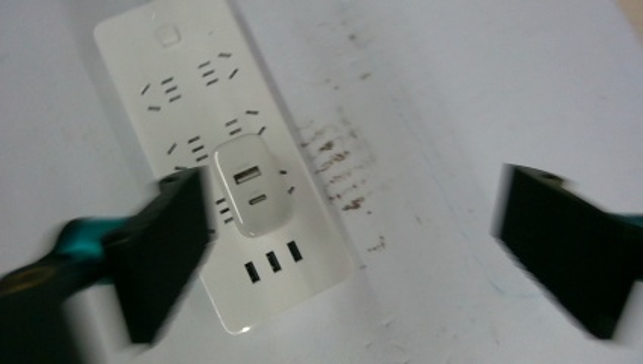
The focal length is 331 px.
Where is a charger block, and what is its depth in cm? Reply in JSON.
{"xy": [251, 192], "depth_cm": 20.0}
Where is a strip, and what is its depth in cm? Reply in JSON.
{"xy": [220, 144], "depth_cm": 20.2}
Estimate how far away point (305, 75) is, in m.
0.242
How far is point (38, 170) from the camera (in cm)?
22.3
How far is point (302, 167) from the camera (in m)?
0.205
